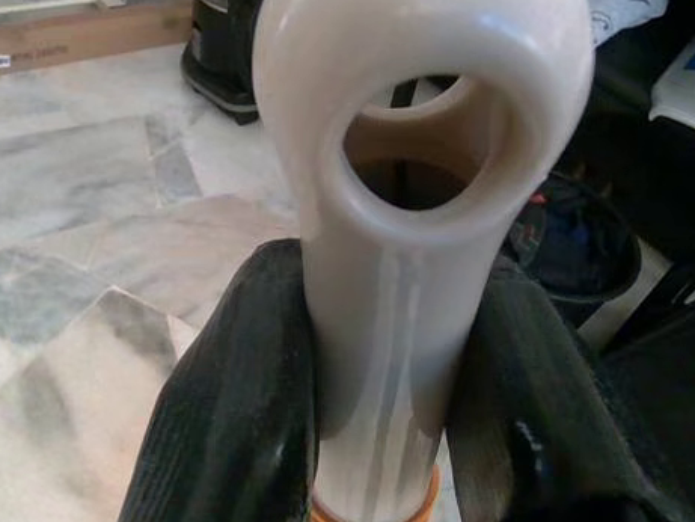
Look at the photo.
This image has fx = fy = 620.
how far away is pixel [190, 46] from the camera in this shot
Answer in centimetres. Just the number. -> 132.9
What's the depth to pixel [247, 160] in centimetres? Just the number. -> 126.3
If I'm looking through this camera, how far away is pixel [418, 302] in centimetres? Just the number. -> 6.7
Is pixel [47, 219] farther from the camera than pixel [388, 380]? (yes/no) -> Yes.
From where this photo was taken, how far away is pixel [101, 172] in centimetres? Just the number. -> 115.8
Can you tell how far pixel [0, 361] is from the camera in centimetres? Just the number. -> 88.0
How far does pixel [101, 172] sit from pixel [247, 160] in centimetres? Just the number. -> 28.9
